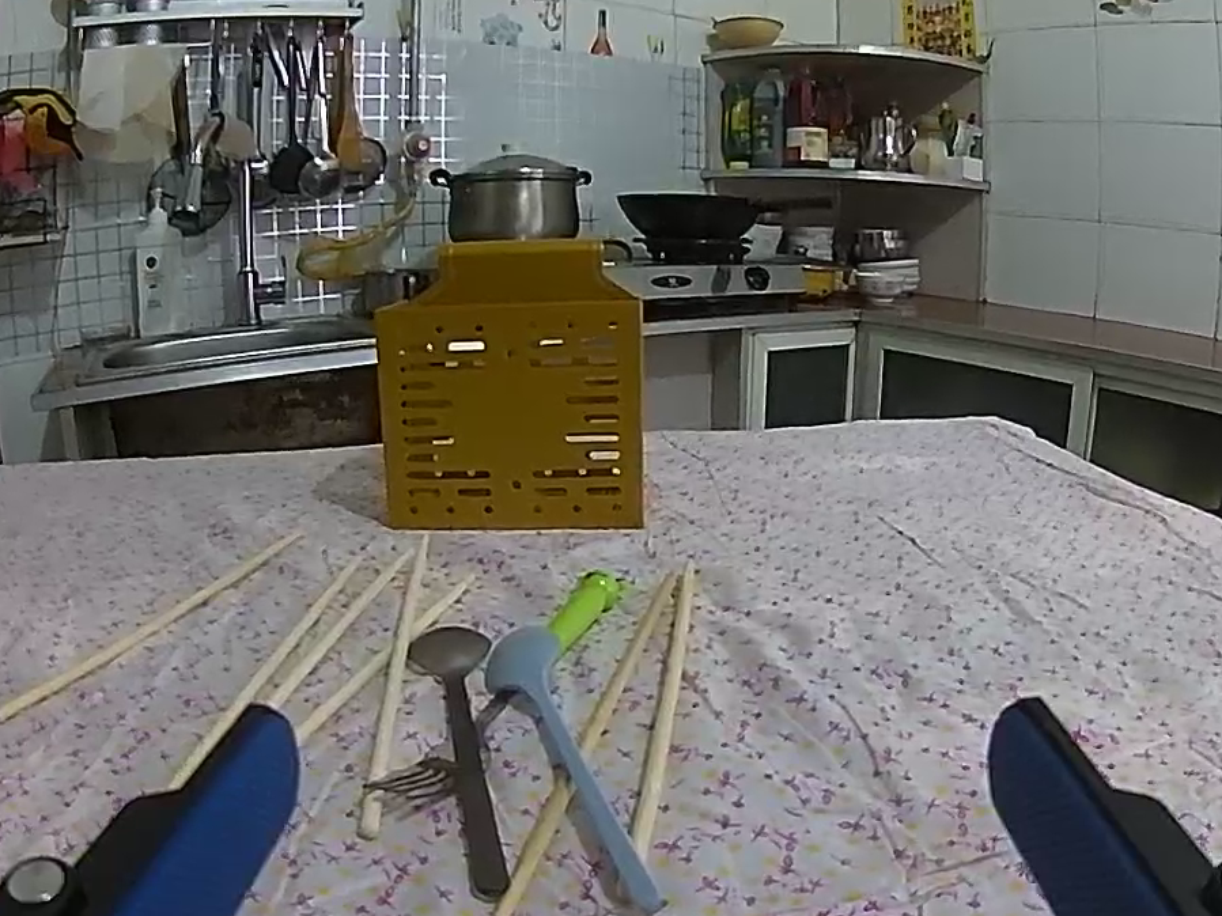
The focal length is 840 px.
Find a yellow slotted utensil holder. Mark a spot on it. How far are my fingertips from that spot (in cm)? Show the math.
Where the fingertips would meet: at (645, 691), depth ≈ 12.9 cm
Yellow slotted utensil holder: at (510, 388), depth ≈ 46.8 cm
Ahead = object depth - fingertip depth = 46.8 - 12.9 = 33.9 cm
Right of the fingertips ≈ -7.4 cm
Down from the fingertips ≈ -7.7 cm
Distance = √(ahead² + right² + down²) = √(33.9² + (-7.4)² + (-7.7)²) = 35.5 cm
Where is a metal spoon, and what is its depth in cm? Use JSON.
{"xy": [464, 723], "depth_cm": 28.7}
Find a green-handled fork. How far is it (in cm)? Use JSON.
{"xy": [583, 608], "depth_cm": 36.7}
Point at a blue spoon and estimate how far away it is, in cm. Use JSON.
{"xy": [596, 805], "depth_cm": 23.2}
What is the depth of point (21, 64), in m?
1.152
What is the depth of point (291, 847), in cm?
21.6
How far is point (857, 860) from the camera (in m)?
0.216
